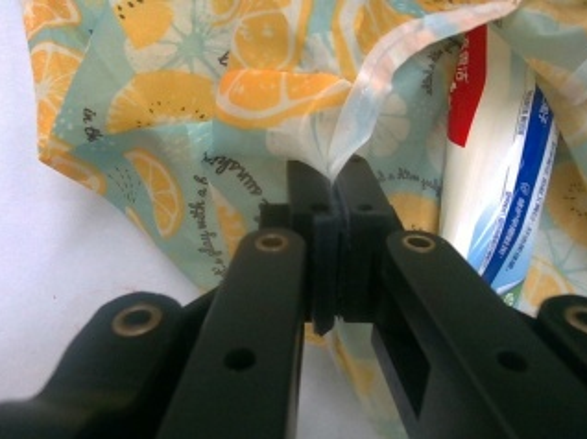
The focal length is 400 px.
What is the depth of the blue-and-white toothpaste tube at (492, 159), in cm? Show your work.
Physical span ≈ 3.7 cm
Opposite edges: (447, 156), (550, 165)
Apparent span = sqrt((550 - 447)^2 + (165 - 156)^2) = 103 px
Distance = focal length * physical span / apparent span = 400 * 3.7 / 103 = 14.4 cm
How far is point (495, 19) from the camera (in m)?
0.130
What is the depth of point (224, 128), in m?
0.117
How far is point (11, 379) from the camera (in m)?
0.148
